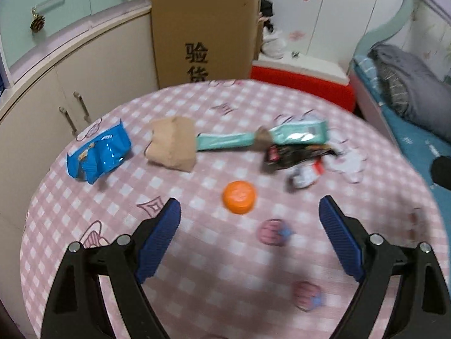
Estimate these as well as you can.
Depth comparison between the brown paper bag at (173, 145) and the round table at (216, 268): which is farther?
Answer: brown paper bag
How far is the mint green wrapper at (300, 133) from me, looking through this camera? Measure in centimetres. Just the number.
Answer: 20.8
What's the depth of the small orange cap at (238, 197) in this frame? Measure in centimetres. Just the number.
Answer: 16.6
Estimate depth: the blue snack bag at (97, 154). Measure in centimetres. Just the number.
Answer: 15.4
